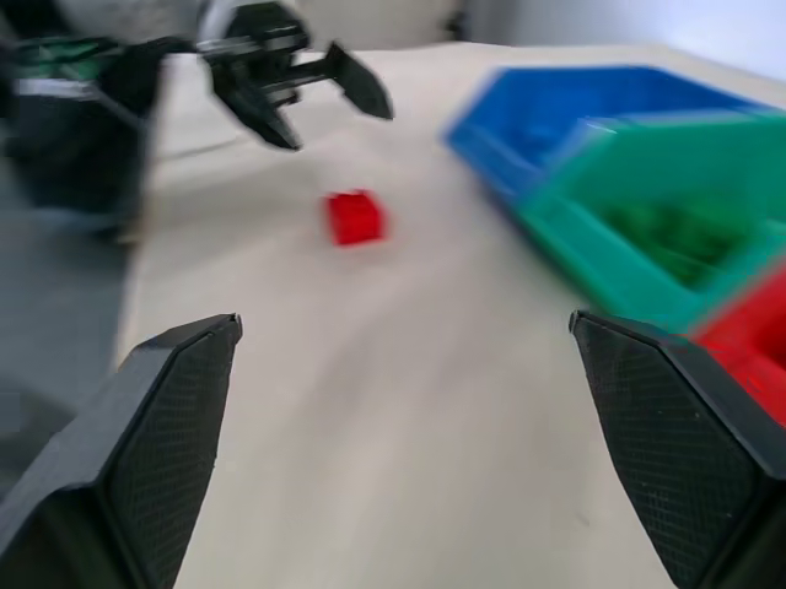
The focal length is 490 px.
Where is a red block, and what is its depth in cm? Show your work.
Location: (356, 217)
Edge pixels: (330, 221), (383, 213)
Size in pixels = √((383 - 330)² + (221 - 213)²) = 54 px
Actual size ≈ 3.2 cm
Distance = focal length · actual size / size in pixels = 490 · 3.2 / 54 = 29.0 cm
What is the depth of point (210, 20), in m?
0.300
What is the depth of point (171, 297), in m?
0.249
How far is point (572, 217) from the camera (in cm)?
25.0
